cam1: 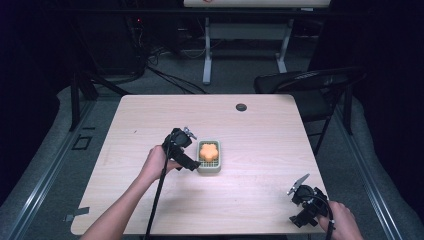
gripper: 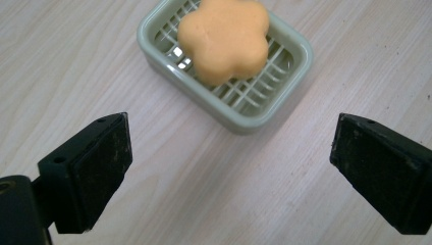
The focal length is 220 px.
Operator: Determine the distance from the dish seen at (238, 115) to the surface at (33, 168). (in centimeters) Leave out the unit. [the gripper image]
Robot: 17.2
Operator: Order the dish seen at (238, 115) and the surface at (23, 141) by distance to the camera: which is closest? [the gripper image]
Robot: dish seen at (238, 115)
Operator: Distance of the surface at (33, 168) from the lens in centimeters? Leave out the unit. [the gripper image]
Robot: 17.9
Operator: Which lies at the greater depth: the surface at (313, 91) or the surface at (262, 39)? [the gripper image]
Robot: surface at (313, 91)
